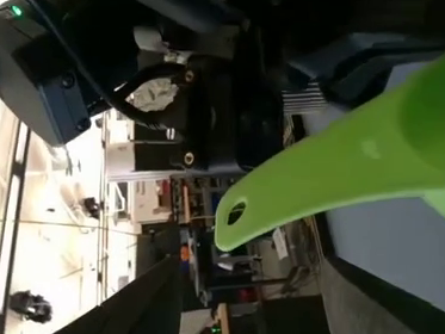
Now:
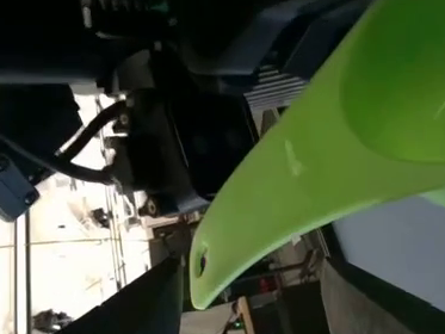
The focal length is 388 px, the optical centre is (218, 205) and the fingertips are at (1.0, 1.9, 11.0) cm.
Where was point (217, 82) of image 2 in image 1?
[282, 75]
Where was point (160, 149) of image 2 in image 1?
[212, 113]
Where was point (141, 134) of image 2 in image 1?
[202, 92]
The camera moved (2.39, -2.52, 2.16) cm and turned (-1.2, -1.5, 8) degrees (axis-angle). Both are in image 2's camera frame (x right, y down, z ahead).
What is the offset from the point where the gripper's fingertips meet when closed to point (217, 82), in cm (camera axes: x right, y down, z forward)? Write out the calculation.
Match in image 1: (282, 75)
Lens distortion: small
Corrected for the turn = (282, 75) rotated by (1.2, 1.5, -8) degrees = (273, 57)
Shift in x = 273 − 217 = 56 px
Pixels from centre = 273 − 218 = 55 px
Depth = (focal length × move right − pixels from centre × move ahead) / shift = (388 × 2.39 − 55 × 2.16) / 56 = (927.32 − 118.8) / 56 = 808.52 / 56 = 14.4 cm
Right of the camera = (x − centre x) × depth / focal length = (217 − 218) × 14.4 / 388 = 0.0 cm
Down from the camera = (y − centre y) × depth / focal length = (82 − 205) × 14.4 / 388 = -4.6 cm
Offset = (right, down, depth) − fingertips = (0.0, -4.6, 14.4) − (1.0, 1.9, 11.0) = (-1.0, -6.5, 3.4) cm
Would the fingertips close on that exact spot? no
